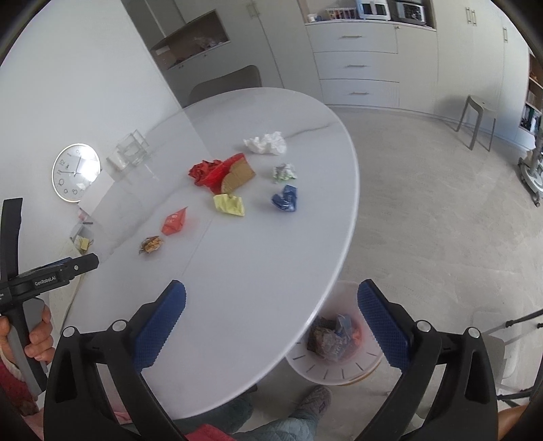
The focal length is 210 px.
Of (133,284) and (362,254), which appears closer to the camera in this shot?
(133,284)

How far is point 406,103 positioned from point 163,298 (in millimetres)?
2292

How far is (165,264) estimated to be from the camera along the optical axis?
36.0 centimetres

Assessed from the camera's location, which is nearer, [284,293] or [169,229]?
[284,293]

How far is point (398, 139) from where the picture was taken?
54.27 inches

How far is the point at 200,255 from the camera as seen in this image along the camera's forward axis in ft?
1.133

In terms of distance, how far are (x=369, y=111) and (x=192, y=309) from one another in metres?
2.173

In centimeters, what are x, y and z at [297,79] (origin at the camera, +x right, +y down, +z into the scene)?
(27.5, -146.8, 174.8)

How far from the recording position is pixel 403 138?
137.3cm

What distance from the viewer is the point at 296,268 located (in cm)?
28.3

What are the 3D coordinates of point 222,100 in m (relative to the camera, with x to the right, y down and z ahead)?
(-0.214, -0.548, 0.794)

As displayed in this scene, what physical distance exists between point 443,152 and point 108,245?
209.6cm

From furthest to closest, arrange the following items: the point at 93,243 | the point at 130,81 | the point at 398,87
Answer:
the point at 398,87 → the point at 130,81 → the point at 93,243

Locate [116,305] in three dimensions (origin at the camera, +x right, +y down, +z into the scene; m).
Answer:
(-0.339, 0.178, 0.342)

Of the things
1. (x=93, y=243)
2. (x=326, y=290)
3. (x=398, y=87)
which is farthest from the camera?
(x=398, y=87)

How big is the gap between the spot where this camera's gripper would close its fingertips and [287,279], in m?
0.155

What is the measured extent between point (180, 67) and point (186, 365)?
2.933 metres

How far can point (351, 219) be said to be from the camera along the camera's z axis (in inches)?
11.73

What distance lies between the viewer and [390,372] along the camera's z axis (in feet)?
2.092

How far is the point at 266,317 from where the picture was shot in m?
0.256

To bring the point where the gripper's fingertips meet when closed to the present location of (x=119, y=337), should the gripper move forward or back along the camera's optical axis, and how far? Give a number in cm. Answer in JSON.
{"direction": "back", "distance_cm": 7.3}

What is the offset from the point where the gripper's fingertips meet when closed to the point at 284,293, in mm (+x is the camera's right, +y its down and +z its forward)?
(17, 57, 139)

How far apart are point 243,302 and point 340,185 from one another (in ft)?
0.800

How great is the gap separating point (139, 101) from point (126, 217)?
0.761 m

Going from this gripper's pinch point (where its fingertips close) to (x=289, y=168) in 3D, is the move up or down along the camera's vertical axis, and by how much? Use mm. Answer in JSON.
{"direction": "up", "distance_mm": 137}

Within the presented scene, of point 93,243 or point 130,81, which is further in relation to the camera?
point 130,81

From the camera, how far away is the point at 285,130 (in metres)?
0.487
